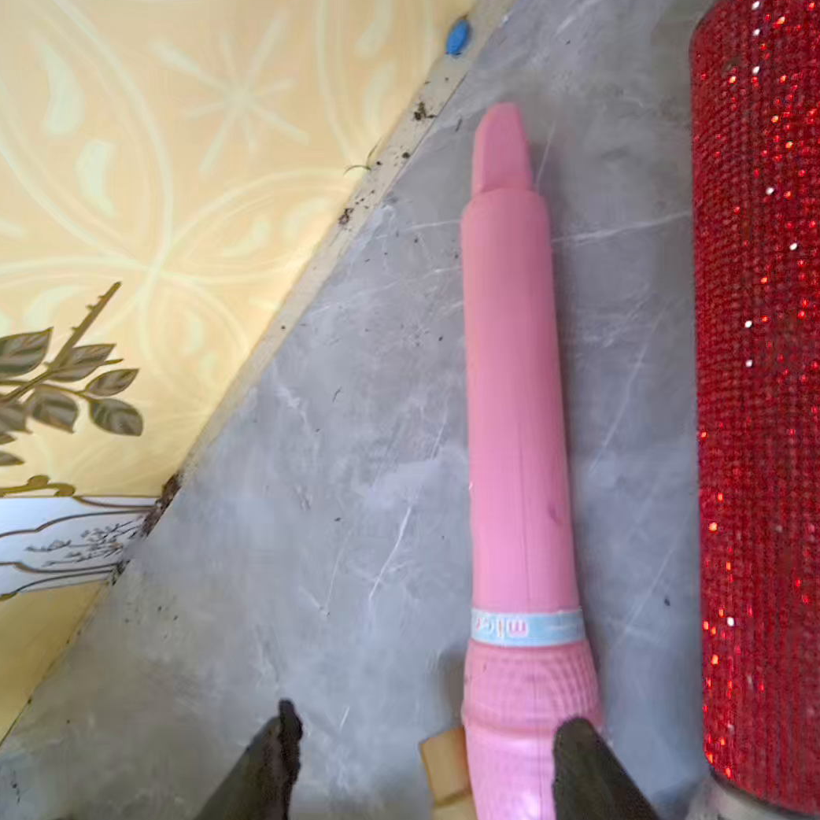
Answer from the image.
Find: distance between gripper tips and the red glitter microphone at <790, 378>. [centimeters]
I estimate 10.9 cm.

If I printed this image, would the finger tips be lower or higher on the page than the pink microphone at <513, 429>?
In the image, the finger tips appear lower than the pink microphone at <513, 429>.

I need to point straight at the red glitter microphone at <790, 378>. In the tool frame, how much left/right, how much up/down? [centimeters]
It's 8.4 cm to the right and 4.7 cm up.

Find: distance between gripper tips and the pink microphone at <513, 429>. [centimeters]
I estimate 10.1 cm.

